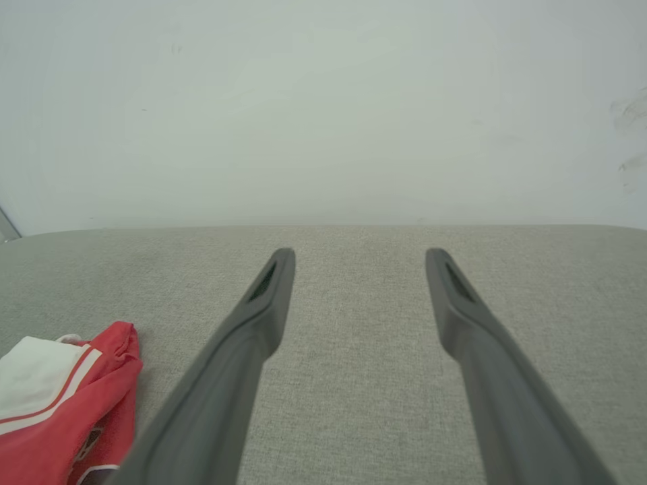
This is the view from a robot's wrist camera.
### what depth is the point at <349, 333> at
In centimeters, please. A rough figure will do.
Depth: 30 cm.

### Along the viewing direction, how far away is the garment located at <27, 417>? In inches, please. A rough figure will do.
Somewhere near 9 in.

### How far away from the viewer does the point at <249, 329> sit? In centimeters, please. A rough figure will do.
Around 8 cm.

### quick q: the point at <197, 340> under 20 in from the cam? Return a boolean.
True

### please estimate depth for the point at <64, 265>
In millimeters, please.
Estimated at 496 mm.

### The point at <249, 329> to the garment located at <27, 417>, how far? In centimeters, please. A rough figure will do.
Somewhere around 27 cm.

